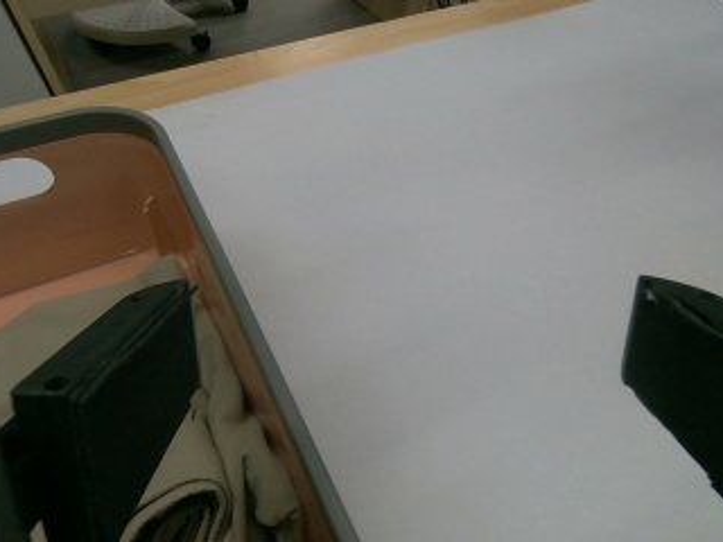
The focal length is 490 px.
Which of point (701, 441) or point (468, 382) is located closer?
point (701, 441)

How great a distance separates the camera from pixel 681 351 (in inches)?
3.12

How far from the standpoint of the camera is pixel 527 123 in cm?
37.8

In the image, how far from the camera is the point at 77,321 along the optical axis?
0.711 feet

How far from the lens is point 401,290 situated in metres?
0.272

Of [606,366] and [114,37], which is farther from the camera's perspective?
[114,37]

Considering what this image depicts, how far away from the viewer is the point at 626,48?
1.503 ft

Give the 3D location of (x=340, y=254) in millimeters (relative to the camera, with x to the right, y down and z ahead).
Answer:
(-13, -10, 289)

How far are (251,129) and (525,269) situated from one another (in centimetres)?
22.2

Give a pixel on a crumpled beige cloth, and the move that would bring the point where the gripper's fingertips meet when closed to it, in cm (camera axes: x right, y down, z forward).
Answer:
[218,450], offset (-5.6, 5.2, 4.7)

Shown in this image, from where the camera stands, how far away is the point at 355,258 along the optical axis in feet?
0.939

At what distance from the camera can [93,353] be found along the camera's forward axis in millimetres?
67

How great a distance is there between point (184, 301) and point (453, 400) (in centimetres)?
17.1

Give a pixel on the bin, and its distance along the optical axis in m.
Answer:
[150, 159], 0.233 m

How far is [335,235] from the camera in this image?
298mm

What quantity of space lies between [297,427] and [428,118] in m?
0.304

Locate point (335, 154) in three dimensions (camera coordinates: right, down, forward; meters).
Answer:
(-0.018, -0.083, 0.348)

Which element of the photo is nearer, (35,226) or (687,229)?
(35,226)

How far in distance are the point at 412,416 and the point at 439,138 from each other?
0.714ft
